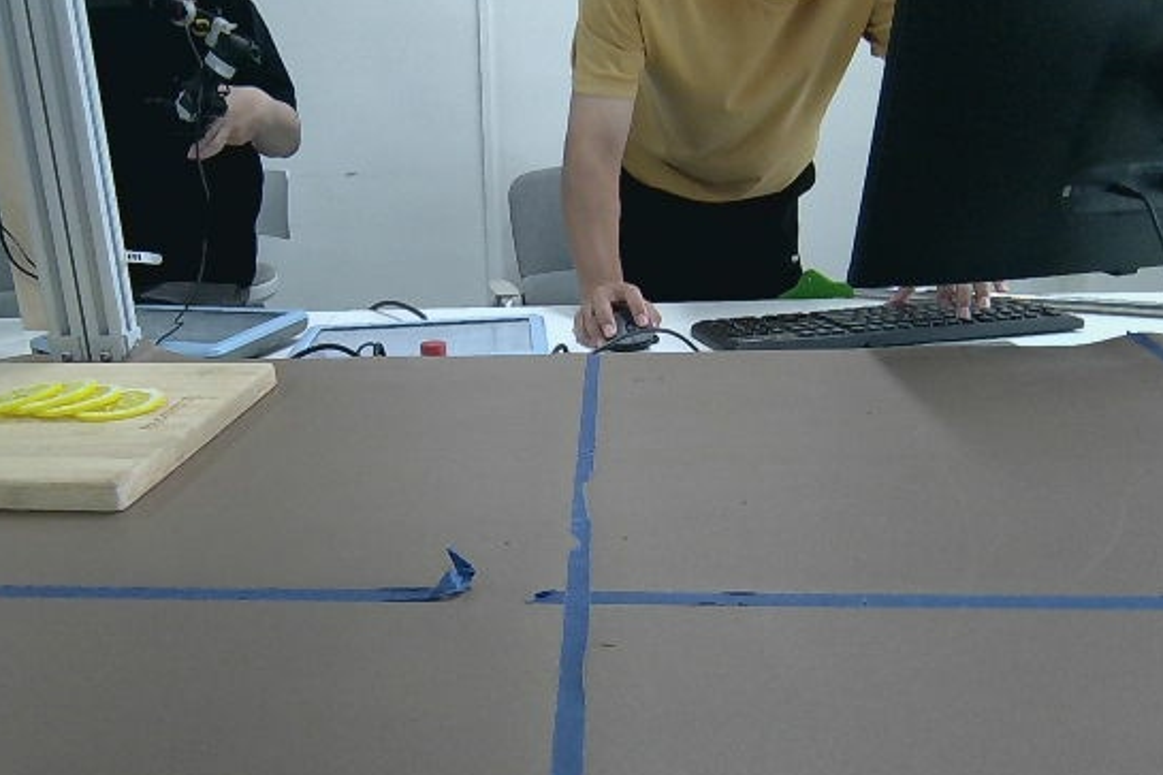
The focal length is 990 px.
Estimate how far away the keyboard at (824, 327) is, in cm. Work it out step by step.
True size ≈ 46.1 cm
Edge pixels: (692, 335), (1071, 315)
Size in the image = √((1071 - 692)² + (335 - 315)²) = 380 px
Depth = focal length × true size / size in the image = 990 × 46.1 / 380 = 120.1 cm
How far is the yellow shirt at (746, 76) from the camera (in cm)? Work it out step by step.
True size ≈ 40.6 cm
Edge pixels: (575, 76), (841, 76)
Size in the image = 841 - 575 = 266 px
Depth = focal length × true size / size in the image = 990 × 40.6 / 266 = 151.1 cm
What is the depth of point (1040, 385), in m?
0.654
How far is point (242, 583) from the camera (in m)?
0.432
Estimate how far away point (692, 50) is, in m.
1.409
